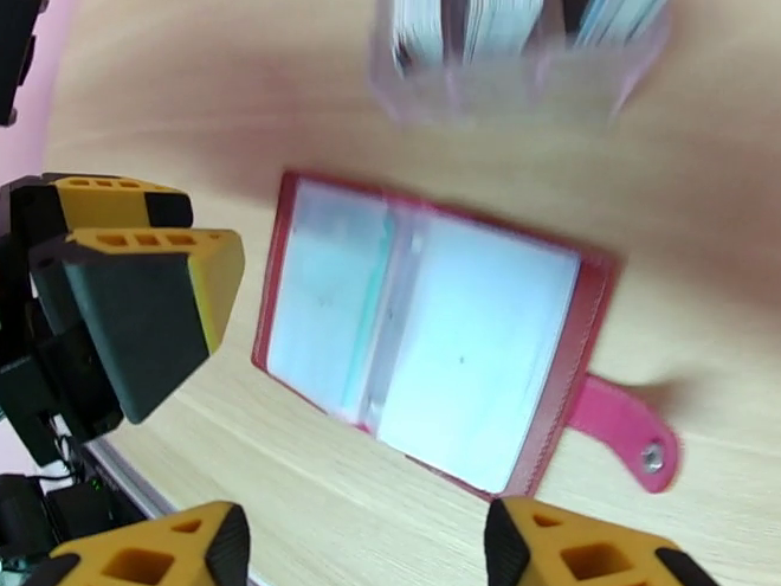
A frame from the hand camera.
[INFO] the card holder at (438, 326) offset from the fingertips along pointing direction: 10.3 centimeters
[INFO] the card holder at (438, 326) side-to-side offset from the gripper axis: 2.8 centimeters to the right
